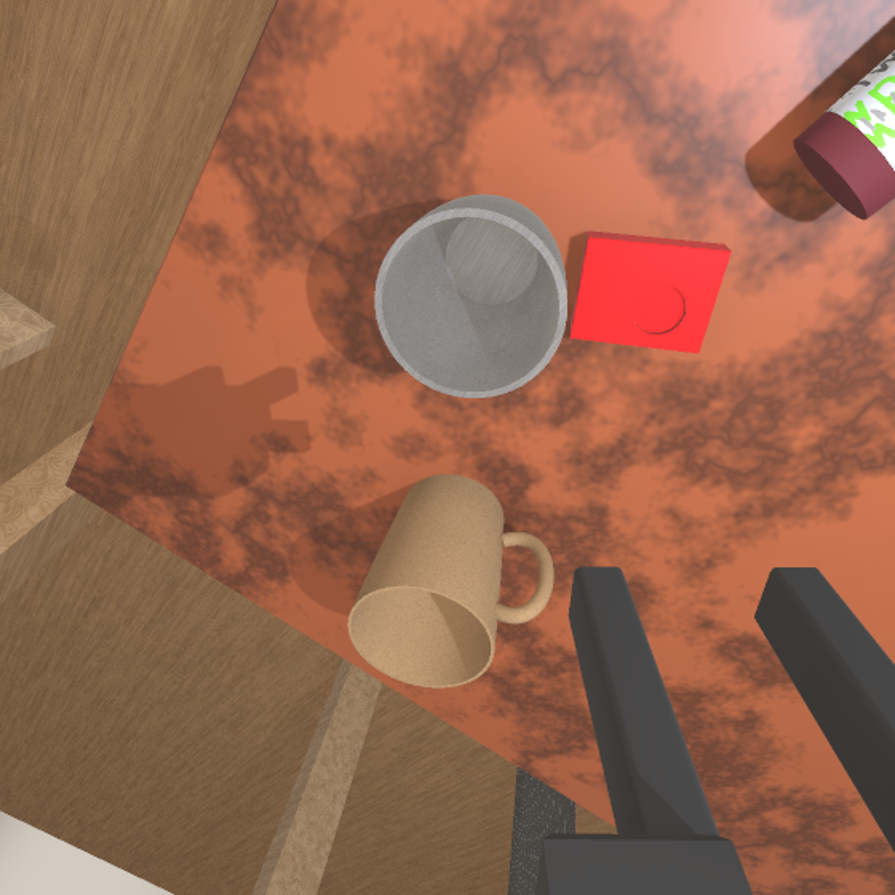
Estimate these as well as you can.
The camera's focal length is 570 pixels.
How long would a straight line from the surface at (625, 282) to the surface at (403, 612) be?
266 millimetres
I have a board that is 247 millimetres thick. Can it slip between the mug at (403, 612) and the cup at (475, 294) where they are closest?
No
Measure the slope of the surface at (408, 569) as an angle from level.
88 deg
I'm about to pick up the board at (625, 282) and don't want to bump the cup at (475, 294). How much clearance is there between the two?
17 millimetres
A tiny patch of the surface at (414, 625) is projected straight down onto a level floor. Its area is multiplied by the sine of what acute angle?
2 deg
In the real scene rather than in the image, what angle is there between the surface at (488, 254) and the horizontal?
0 deg
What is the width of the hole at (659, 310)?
29 millimetres
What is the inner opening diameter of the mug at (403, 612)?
87 millimetres
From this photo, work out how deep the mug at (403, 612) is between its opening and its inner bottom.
114 millimetres
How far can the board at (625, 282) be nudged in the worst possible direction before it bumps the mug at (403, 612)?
133 millimetres
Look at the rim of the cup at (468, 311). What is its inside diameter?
81 millimetres
